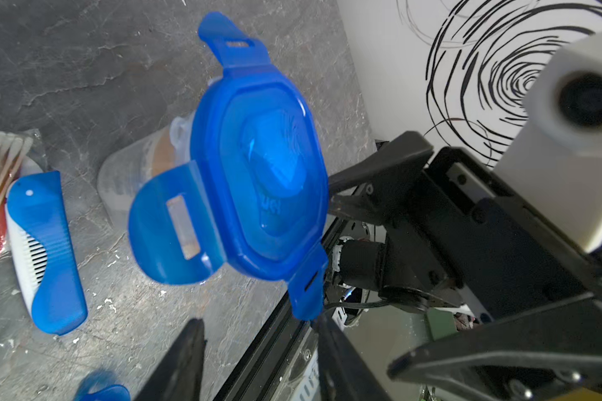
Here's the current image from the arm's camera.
> How long is the blue folding comb from one end to the other?
A. 44 millimetres
B. 96 millimetres
C. 210 millimetres
B
> If you measured straight from the blue folding comb located at (43, 256) to the blue four-tab lid located at (255, 129) with a ruler, what would you get?
A. 159 millimetres
B. 269 millimetres
A
> So which is further, the blue folding comb or the blue four-tab lid?
A. the blue four-tab lid
B. the blue folding comb
B
